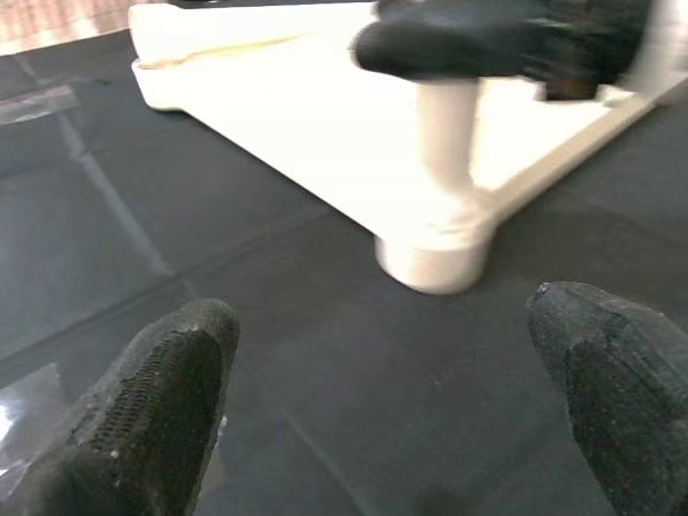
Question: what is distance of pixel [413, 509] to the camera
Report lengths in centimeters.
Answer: Pixel [413, 509] sits about 16 cm away.

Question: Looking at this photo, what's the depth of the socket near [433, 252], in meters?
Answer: Approximately 0.23 m.

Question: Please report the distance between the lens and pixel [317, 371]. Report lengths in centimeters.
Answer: That's 21 cm.

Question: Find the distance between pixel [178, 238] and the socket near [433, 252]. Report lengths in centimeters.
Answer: Estimated: 17 cm.

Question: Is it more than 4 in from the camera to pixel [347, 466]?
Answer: yep

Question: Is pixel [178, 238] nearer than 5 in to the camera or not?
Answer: nope

